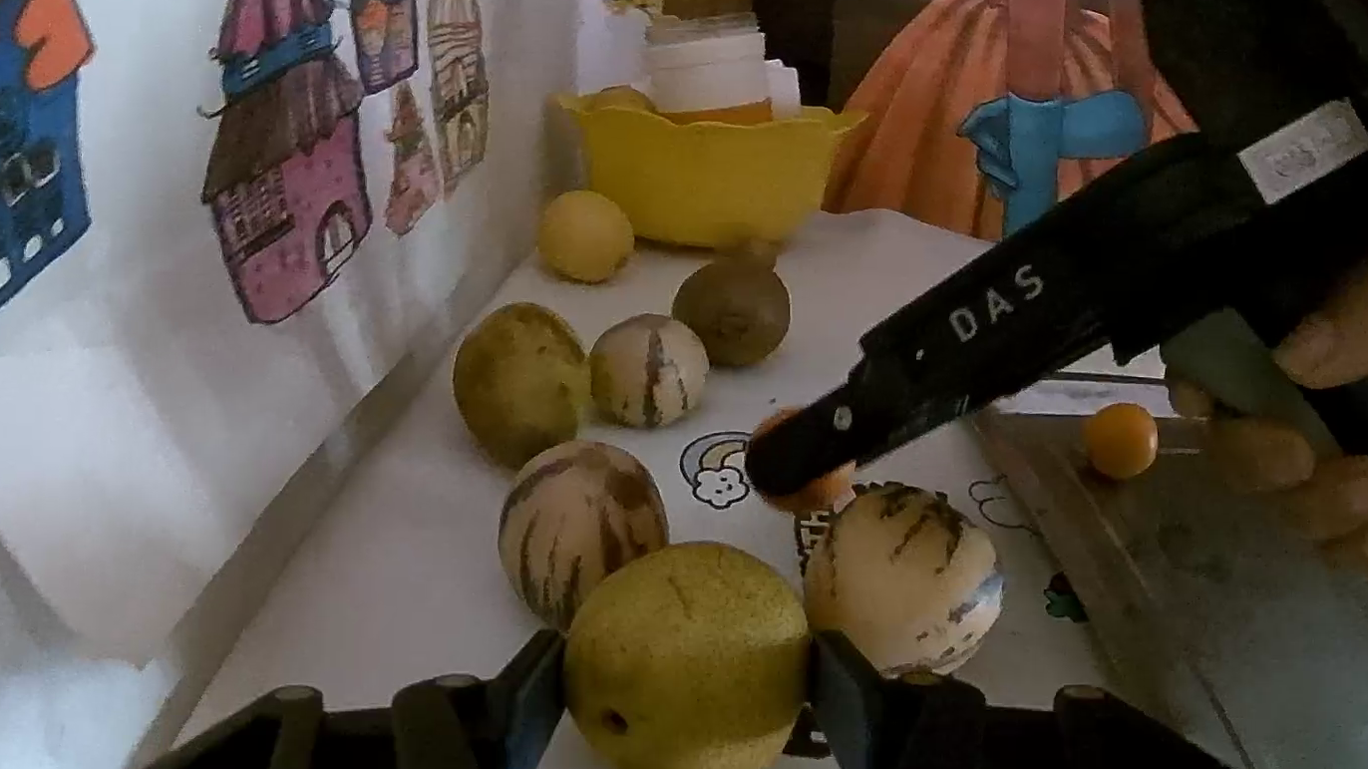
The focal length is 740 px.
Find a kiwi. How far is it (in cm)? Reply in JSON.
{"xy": [734, 312], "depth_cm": 32.6}
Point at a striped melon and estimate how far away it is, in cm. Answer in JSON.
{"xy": [649, 372], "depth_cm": 28.1}
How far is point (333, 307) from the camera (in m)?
0.214
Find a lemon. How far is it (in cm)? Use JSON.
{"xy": [584, 237], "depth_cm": 41.3}
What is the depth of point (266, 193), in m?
0.174
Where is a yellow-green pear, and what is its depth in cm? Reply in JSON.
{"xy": [687, 666], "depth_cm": 12.9}
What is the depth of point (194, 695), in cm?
16.1
